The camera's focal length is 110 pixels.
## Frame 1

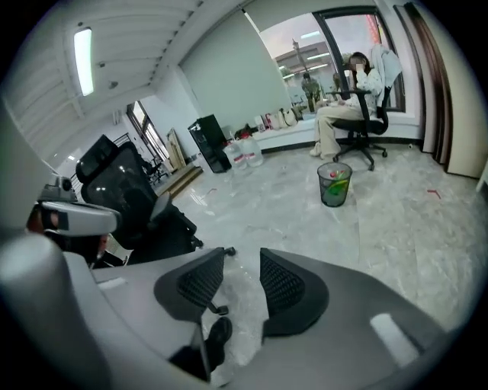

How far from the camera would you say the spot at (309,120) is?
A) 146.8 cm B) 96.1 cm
A

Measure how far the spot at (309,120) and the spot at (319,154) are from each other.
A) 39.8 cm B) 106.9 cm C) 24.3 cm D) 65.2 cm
D

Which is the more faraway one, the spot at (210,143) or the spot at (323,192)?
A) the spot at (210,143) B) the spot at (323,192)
A

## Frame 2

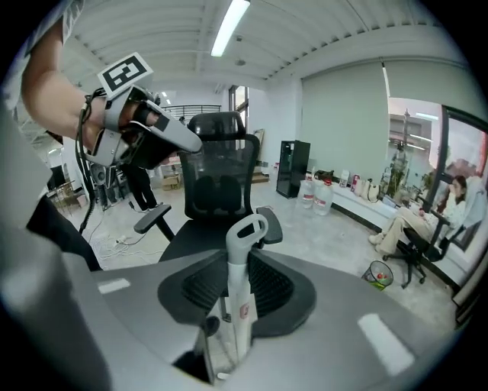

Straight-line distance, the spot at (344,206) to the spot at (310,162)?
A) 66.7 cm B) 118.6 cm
B

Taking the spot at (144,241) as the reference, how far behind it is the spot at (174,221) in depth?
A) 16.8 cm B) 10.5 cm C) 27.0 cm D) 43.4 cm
D

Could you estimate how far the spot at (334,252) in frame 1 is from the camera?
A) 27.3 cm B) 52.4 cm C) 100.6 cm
B

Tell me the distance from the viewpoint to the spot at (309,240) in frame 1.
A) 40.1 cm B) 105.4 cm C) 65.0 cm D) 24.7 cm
C

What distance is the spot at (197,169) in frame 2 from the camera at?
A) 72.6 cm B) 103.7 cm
A

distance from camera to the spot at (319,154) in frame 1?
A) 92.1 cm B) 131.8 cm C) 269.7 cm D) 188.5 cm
B

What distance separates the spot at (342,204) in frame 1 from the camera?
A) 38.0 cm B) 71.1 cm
B

